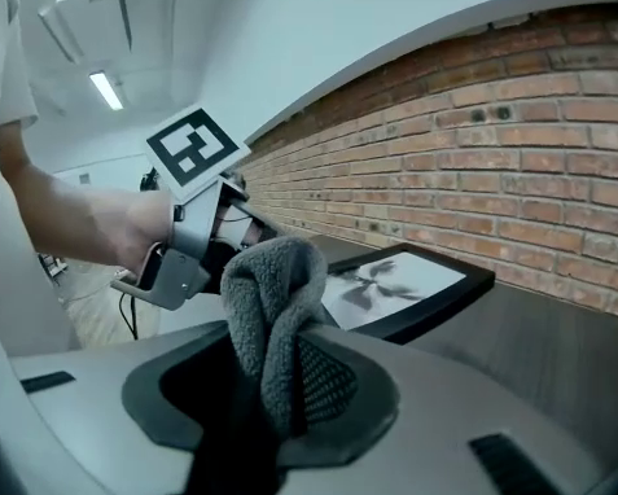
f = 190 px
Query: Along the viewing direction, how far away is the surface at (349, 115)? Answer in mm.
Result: Roughly 735 mm
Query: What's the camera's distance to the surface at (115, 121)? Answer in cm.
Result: Roughly 220 cm
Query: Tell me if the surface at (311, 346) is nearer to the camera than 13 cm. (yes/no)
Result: Yes
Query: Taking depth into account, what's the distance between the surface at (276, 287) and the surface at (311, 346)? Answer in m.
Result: Roughly 0.03 m
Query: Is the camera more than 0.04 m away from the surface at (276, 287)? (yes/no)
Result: Yes
